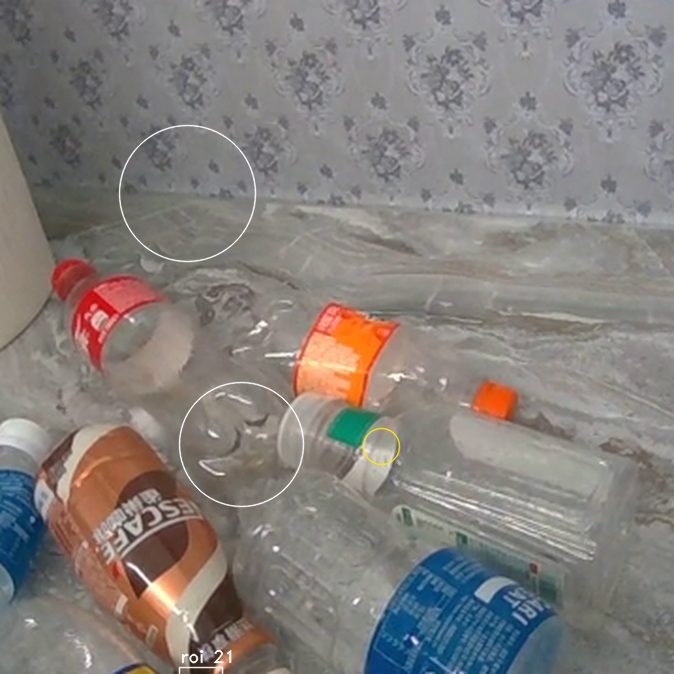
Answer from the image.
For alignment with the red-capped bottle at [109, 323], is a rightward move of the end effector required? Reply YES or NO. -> NO
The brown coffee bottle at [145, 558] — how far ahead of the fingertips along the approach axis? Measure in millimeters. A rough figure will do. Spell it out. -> one hundred fifty-three millimetres
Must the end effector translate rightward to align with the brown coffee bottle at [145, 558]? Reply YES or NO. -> NO
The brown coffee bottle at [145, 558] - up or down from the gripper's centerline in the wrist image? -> down
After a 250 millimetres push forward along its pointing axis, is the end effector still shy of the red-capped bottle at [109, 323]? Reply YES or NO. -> YES
